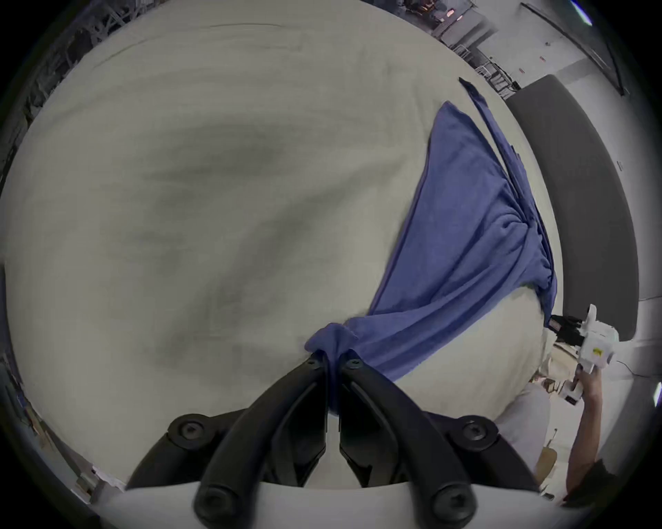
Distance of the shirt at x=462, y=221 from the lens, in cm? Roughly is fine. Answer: 15cm.
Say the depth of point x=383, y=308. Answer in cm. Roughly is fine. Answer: 12cm.
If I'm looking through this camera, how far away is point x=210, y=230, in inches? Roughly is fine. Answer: 4in.
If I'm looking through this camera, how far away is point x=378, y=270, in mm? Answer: 120mm.
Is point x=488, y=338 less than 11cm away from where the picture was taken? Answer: No.
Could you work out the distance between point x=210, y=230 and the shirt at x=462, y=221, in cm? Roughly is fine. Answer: 20cm.
